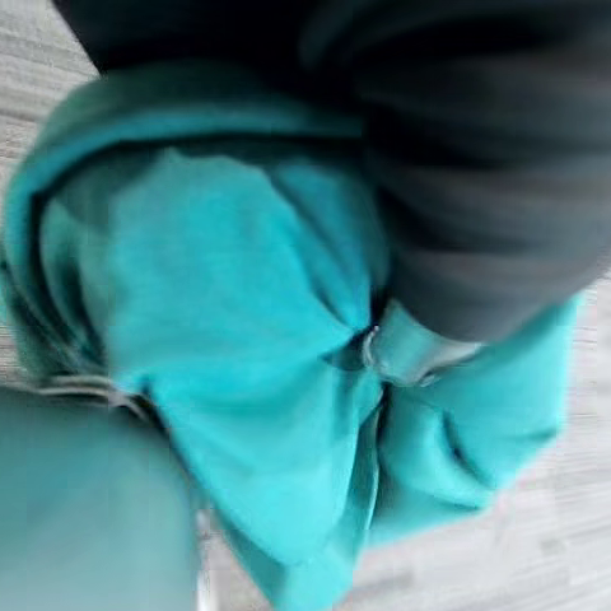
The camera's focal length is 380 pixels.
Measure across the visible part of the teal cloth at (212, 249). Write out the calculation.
True span ~ 15.7 cm
Opposite edges: (61, 105), (482, 507)
Span in pixels = sqrt((482 - 61)**2 + (507 - 105)**2) = 582 px
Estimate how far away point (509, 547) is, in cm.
69.7
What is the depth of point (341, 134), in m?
0.075
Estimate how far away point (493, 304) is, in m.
0.076
